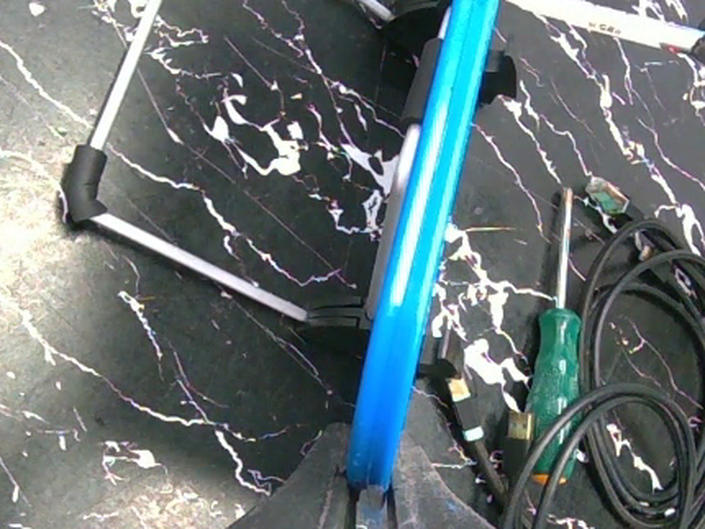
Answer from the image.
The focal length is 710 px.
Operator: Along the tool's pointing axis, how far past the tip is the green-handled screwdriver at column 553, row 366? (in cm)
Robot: 13.9 cm.
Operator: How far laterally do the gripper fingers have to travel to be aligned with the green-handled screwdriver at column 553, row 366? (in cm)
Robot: Right 8.8 cm.
